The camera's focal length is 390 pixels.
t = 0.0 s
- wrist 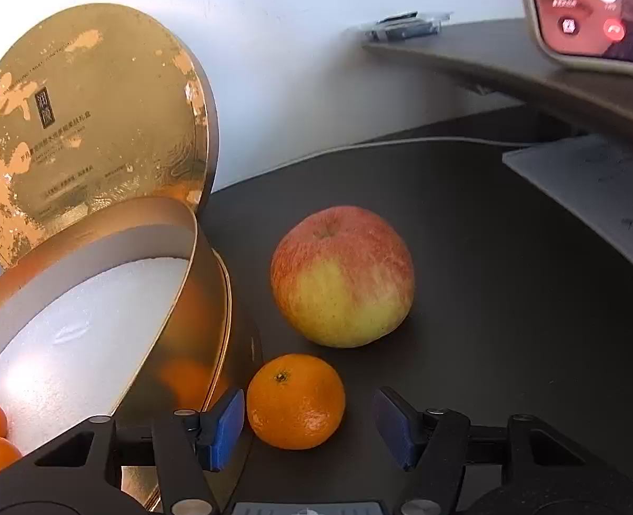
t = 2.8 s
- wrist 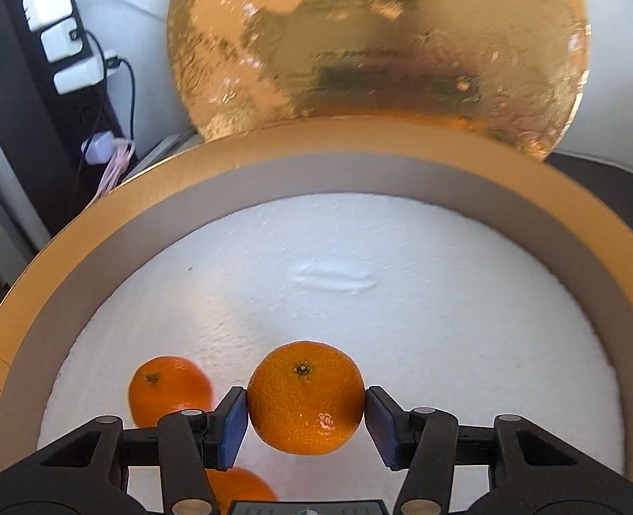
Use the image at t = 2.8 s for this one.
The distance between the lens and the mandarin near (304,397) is 12 cm.
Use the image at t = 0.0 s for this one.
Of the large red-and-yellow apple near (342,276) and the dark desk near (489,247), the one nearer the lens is the large red-and-yellow apple.
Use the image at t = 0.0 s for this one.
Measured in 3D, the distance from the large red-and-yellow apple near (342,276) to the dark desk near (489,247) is 12 cm.
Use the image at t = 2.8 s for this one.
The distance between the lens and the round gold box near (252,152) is 28 cm.
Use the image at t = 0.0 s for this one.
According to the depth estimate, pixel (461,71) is 20 cm from the camera.
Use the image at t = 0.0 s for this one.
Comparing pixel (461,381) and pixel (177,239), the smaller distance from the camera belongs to pixel (461,381).
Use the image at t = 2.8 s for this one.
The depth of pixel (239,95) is 31 cm.
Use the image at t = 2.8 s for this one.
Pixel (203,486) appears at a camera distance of 6 cm.
